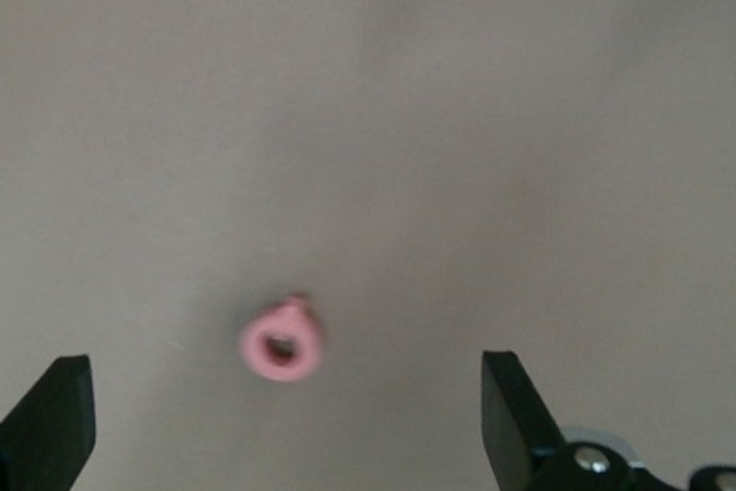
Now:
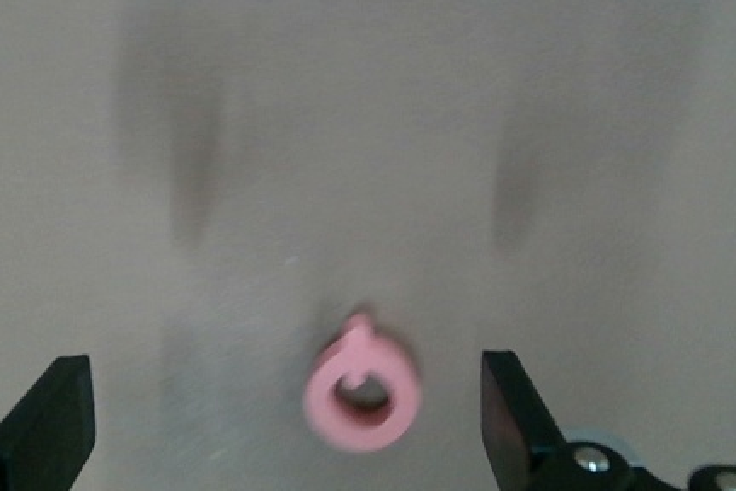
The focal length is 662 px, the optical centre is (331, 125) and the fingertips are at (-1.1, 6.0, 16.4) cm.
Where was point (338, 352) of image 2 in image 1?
[274, 316]
